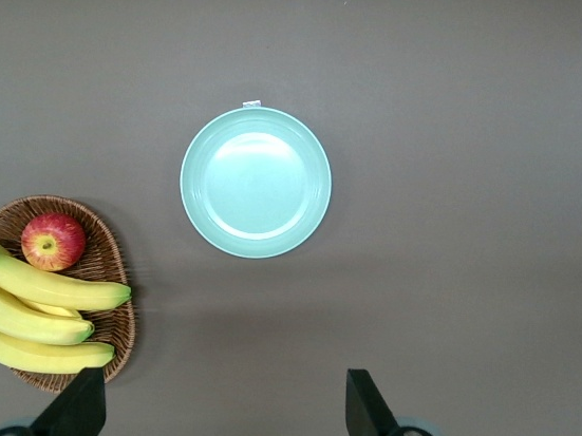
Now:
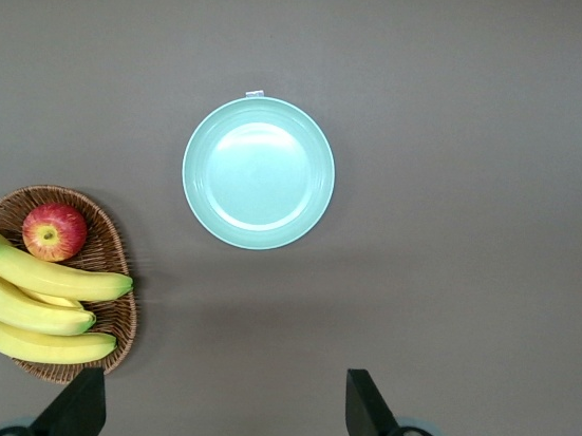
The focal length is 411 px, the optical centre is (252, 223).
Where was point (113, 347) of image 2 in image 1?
[111, 357]
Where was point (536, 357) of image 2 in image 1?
[534, 364]
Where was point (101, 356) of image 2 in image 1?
[100, 365]
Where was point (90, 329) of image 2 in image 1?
[88, 339]
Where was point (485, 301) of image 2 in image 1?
[483, 308]
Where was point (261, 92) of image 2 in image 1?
[258, 102]
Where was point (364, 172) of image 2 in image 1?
[361, 181]
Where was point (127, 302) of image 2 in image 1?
[125, 311]
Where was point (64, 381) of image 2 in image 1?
[63, 391]
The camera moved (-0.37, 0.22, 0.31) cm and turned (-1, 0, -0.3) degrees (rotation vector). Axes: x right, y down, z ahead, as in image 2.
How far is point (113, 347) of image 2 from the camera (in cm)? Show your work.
Same point in image 1: (111, 357)
Lens distortion: small
With the camera's turn undone = (111, 357) rotated by (1, 0, 0.3) degrees = (111, 348)
Shift in x = 111 − 113 = -2 px, too small to triangulate
Depth ≈ 55.5 cm
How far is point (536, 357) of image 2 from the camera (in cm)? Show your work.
Same point in image 1: (534, 364)
Lens distortion: small
With the camera's turn undone = (534, 364) rotated by (1, 0, 0.3) degrees = (532, 357)
Shift in x = 532 − 536 = -4 px, too small to triangulate
Depth ≈ 57.3 cm
